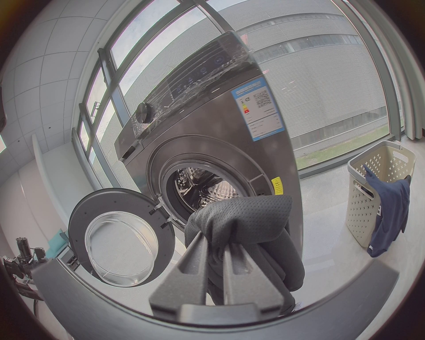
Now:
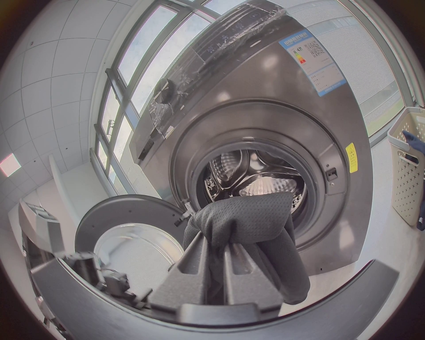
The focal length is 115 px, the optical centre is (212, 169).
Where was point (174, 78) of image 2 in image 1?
[152, 104]
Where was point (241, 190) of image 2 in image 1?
[210, 188]
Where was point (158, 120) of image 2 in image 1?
[139, 134]
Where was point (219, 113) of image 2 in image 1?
[182, 140]
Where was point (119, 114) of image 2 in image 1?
[106, 97]
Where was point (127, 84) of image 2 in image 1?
[117, 67]
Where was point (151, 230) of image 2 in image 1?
[130, 216]
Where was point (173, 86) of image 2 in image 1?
[151, 110]
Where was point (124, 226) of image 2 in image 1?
[109, 213]
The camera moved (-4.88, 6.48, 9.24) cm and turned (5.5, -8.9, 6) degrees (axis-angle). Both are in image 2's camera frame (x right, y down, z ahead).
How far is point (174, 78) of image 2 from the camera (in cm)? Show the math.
Match in image 1: (152, 104)
Lens distortion: too large to triangulate
Depth by eye ≈ 19.7 cm
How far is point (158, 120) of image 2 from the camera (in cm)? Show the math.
Match in image 1: (139, 134)
Lens distortion: too large to triangulate
Depth by eye ≈ 25.3 cm
